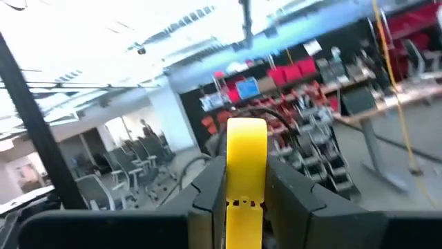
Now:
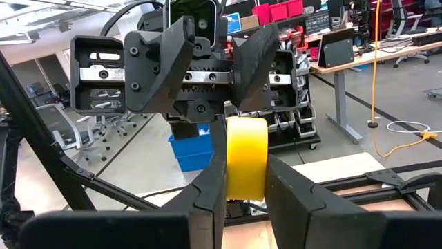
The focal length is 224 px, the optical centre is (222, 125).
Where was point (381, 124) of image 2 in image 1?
[428, 171]
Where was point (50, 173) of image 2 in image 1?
out of view
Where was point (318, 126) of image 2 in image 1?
[354, 176]
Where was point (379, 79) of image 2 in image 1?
[413, 121]
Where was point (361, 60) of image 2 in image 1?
[385, 105]
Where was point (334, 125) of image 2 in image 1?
[372, 174]
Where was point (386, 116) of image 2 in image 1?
[431, 159]
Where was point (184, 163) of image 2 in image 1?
hidden
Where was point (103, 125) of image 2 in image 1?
[136, 190]
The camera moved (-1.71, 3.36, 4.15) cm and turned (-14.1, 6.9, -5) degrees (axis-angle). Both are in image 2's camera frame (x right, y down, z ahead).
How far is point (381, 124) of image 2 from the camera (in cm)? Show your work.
Same point in image 1: (428, 171)
Lens distortion: small
Corrected for the turn = (428, 171) rotated by (14.1, -6.9, 5) degrees = (377, 128)
Parallax in x = 377 - 381 = -4 px, too small to triangulate
Depth by eye ≈ 234.5 cm
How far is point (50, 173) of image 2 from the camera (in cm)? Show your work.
Same point in image 1: out of view, so can't triangulate
Depth by eye ≈ 48.2 cm
